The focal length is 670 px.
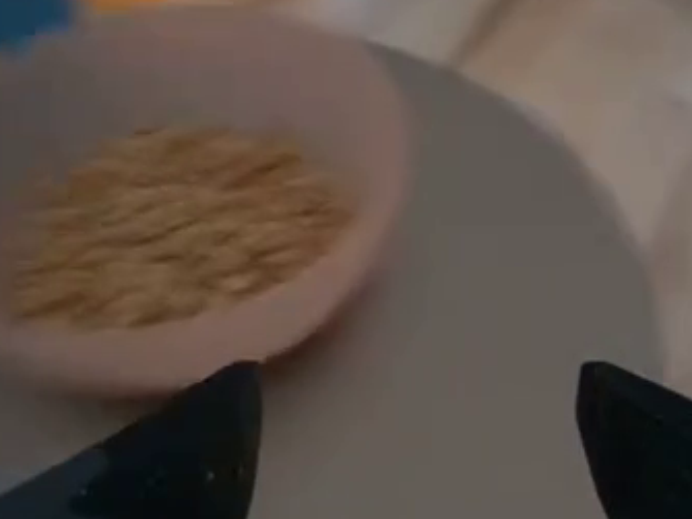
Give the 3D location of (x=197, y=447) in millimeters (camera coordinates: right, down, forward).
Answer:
(-17, 21, 76)

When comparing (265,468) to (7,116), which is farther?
(7,116)

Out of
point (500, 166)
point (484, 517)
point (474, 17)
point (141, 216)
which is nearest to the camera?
point (484, 517)

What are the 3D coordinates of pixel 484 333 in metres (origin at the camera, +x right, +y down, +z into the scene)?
(0.056, 0.030, 0.269)

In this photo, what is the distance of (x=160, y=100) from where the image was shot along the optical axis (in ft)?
1.00

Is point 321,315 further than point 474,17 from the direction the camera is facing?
No

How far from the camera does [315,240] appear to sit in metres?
0.26

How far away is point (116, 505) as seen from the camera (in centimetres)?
6.2

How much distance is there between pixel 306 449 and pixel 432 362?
0.06 metres

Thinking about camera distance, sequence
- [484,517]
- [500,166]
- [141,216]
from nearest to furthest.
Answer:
1. [484,517]
2. [141,216]
3. [500,166]

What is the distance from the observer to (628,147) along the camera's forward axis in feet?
1.15

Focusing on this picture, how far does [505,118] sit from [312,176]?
0.469ft

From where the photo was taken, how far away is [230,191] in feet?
0.90

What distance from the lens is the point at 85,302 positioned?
249 millimetres

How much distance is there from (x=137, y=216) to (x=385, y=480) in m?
0.14

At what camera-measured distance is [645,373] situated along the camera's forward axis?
0.841ft

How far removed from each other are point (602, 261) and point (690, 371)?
0.06 meters

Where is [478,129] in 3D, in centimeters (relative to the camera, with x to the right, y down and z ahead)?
(7.2, -7.0, 36.1)

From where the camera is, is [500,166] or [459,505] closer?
[459,505]

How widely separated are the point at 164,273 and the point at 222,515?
0.17m

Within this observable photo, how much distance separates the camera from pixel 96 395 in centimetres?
24.9

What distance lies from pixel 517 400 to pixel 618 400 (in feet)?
0.54

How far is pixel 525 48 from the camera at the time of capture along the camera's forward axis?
16.49 inches
